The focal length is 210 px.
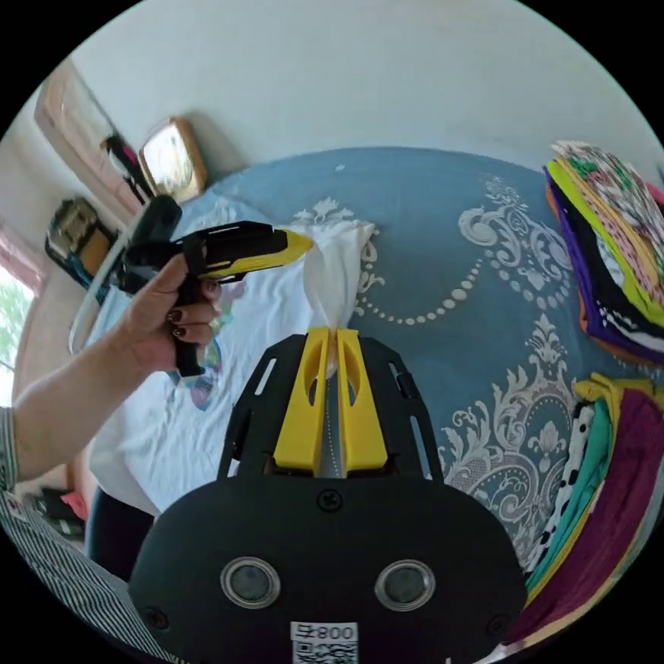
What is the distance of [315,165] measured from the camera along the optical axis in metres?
0.570

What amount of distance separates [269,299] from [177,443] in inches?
13.89

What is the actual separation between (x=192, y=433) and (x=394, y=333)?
410mm

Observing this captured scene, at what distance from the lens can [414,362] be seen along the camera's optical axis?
290mm

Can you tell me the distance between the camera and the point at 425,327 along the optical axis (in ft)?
0.998

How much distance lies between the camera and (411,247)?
0.365 metres

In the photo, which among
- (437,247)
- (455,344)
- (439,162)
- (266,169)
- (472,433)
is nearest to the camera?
(472,433)

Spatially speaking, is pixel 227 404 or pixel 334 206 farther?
pixel 334 206

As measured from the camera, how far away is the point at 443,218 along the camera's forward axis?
37.4 centimetres

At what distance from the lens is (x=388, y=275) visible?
14.00 inches

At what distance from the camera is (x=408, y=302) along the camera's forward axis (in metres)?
0.326

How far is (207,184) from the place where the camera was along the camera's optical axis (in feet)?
2.634

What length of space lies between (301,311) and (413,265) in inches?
8.38

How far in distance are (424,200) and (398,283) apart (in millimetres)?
244

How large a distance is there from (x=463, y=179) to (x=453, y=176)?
0.027 meters

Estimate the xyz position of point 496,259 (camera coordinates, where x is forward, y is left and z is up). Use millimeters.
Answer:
(311, -301, 133)

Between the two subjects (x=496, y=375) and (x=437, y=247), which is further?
(x=437, y=247)

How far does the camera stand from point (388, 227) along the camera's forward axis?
0.398 meters

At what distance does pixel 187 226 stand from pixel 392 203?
0.753 metres

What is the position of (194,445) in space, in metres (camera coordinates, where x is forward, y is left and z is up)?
(0.321, 0.261, -0.213)

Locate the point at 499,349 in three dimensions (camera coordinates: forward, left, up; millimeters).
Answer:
(258, -247, -24)

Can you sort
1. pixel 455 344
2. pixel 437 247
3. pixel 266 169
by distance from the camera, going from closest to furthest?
pixel 455 344, pixel 437 247, pixel 266 169

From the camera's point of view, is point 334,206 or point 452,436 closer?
point 452,436
